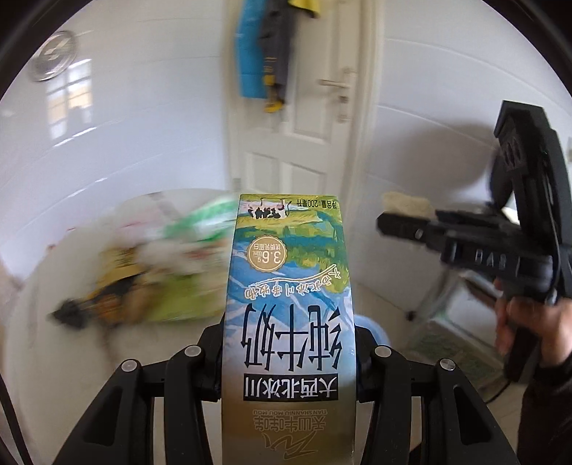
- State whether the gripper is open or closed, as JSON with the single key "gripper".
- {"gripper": "closed"}
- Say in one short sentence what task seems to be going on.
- A gripper seems to be picking up or moving a carton near a cluttered table.
- What's the as-the-crow-flies distance from the point at (199, 105) to the blue-green milk carton @ (288, 309), in centimetres?
- about 143.3 centimeters
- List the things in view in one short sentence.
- There is an upside-down carton, a black gripper, a white table with blurry items on it, a white door with clothes hanging on it, and a hand holding a black device.
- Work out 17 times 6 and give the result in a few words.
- It is 102.
